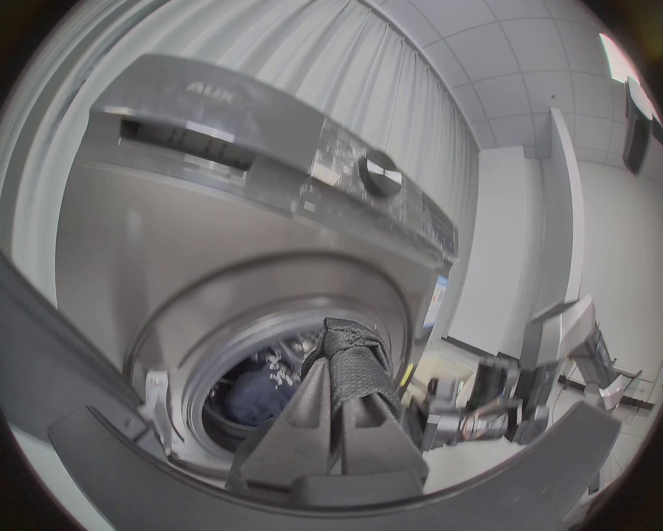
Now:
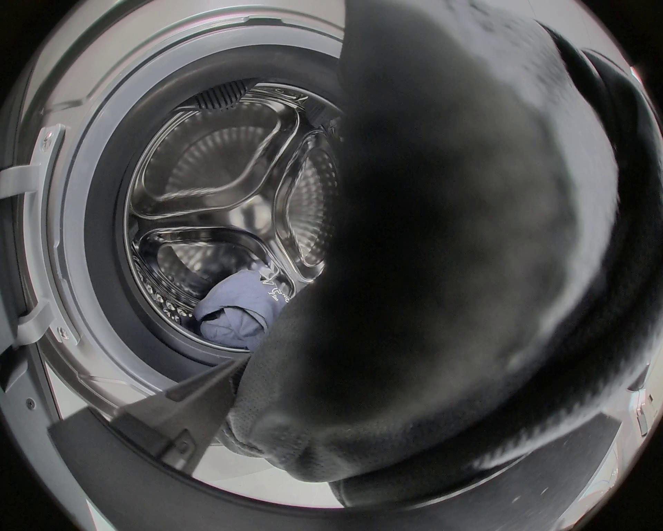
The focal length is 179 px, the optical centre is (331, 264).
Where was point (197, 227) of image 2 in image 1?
hidden
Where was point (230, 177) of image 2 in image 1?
hidden
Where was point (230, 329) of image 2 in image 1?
[250, 414]
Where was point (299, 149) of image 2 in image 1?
hidden
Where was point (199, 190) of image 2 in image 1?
hidden
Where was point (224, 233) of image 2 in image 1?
hidden
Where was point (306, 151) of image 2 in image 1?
hidden
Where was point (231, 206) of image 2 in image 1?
hidden
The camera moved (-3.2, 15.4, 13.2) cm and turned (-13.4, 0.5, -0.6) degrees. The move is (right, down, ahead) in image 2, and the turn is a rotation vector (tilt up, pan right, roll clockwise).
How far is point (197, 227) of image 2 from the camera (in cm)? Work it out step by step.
Same point in image 1: hidden, so can't triangulate
Estimated depth ~ 30.5 cm
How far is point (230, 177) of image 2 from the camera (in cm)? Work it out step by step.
Same point in image 1: hidden, so can't triangulate
Estimated depth ~ 30.0 cm
